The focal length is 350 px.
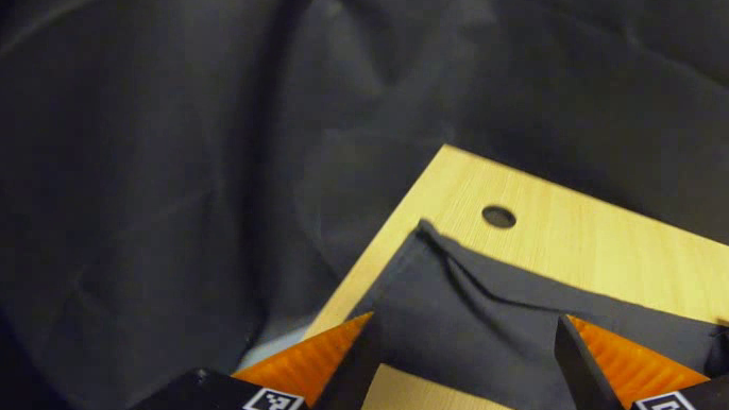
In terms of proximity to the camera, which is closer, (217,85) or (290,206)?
(217,85)

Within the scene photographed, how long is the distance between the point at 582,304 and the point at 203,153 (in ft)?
2.027

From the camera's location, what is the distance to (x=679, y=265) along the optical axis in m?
0.366

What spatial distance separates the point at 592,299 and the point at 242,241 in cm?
65.8

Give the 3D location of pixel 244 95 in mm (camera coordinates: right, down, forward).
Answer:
(-215, -199, 529)

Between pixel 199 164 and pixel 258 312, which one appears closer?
pixel 199 164

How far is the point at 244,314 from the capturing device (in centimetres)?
82.1

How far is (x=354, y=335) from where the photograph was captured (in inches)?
5.31

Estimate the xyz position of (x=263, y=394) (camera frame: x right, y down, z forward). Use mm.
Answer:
(-36, 64, 86)

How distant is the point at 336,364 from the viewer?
0.113 m

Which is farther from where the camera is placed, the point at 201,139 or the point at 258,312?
the point at 258,312

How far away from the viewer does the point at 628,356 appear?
85 mm

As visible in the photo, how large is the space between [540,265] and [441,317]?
0.532 feet

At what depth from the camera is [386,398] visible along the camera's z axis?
0.966 ft

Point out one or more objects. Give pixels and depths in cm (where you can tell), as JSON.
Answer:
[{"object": "dark jeans", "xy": [486, 320], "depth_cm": 34.6}, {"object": "pale wooden desk", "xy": [644, 244]}]

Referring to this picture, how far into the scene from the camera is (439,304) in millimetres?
363

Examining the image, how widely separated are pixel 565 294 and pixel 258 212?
0.600 meters

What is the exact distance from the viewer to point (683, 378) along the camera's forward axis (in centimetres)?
5.9
